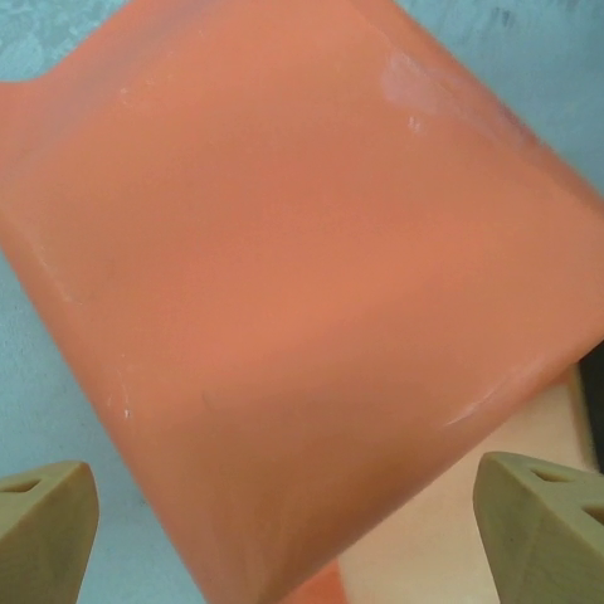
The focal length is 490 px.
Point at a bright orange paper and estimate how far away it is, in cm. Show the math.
Location: (302, 261)
Edges: (73, 371), (464, 69)
Size in pixels = sqrt((464 - 73)^2 + (371 - 69)^2) = 494 px
Actual size ≈ 15.2 cm
Distance from the camera = focal length * actual size / size in pixels = 490 * 15.2 / 494 = 15.1 cm
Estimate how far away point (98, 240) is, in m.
0.150
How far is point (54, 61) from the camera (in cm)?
26.5
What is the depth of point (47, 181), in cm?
16.0
